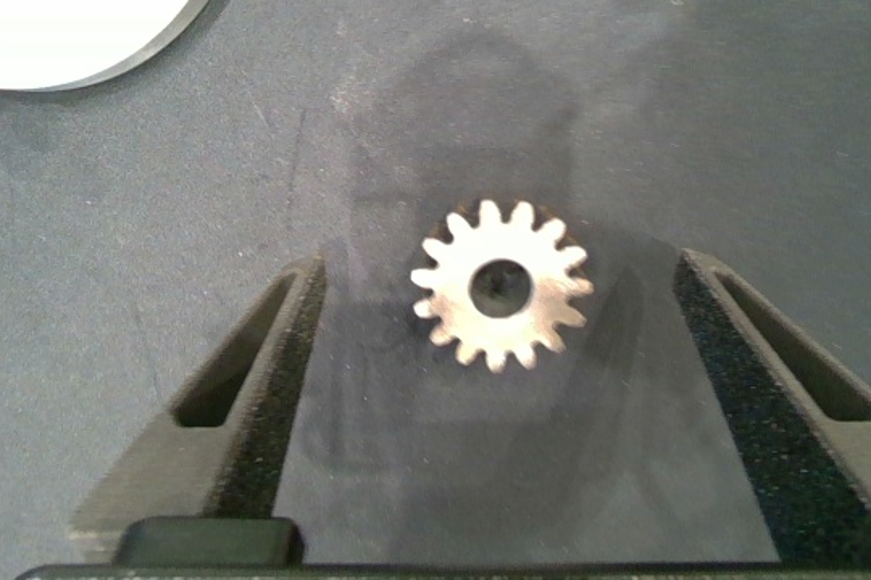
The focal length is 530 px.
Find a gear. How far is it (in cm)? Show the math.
Location: (500, 242)
Edges: (489, 200), (511, 351)
Size in pixels = sqrt((511 - 489)^2 + (351 - 200)^2) = 153 px
Physical size: about 3.7 cm
Depth = focal length * physical size / size in pixels = 530 * 3.7 / 153 = 12.8 cm
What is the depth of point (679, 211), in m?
0.140
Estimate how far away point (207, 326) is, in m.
0.158
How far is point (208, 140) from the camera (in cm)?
14.2
